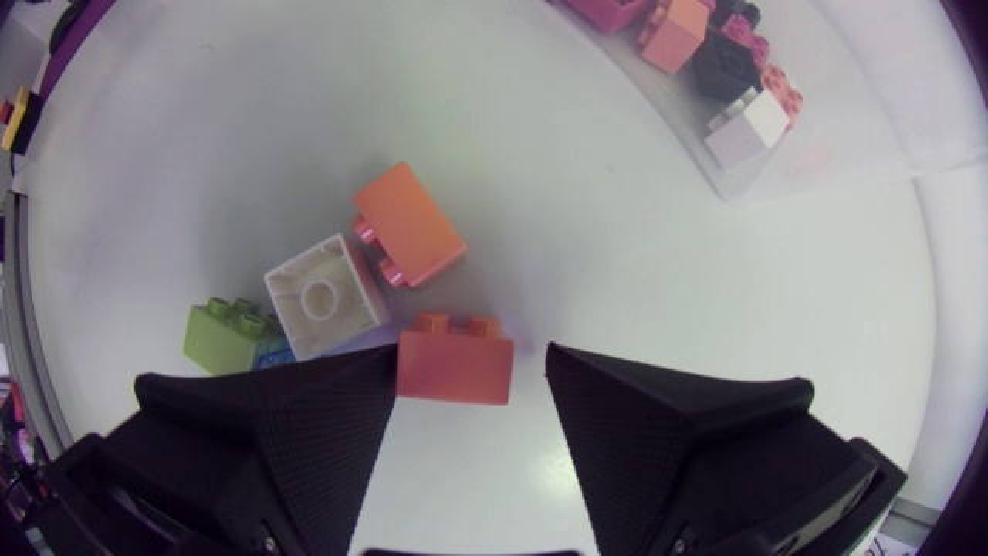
- the lime-green brick @ (224,334) to the white brick @ (323,294) dist (cm): 4
- width (the red-orange brick @ (456,360)) (cm): 3
- object width the orange brick @ (411,224) (cm): 2
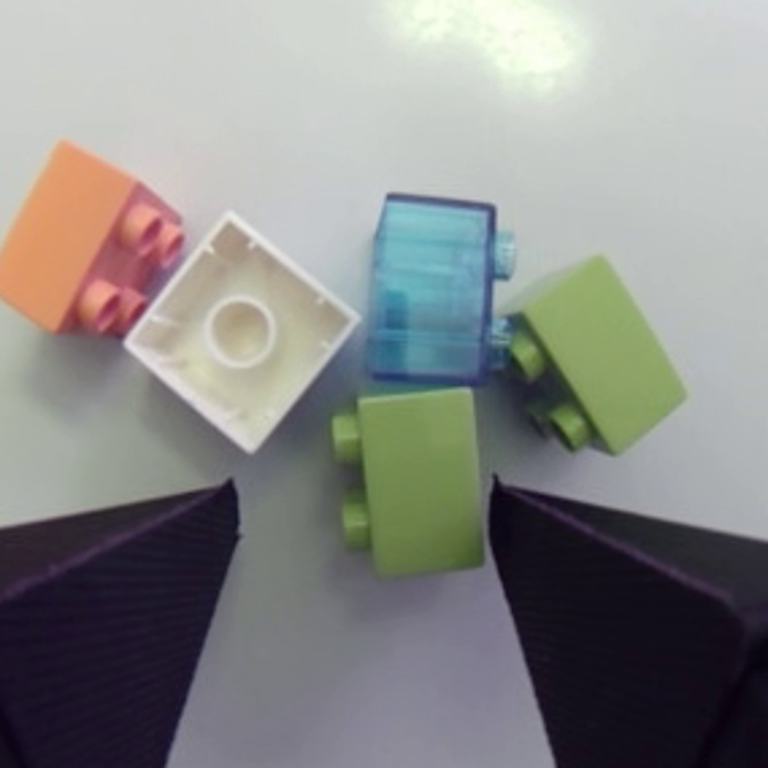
- width (the green brick) (cm): 2
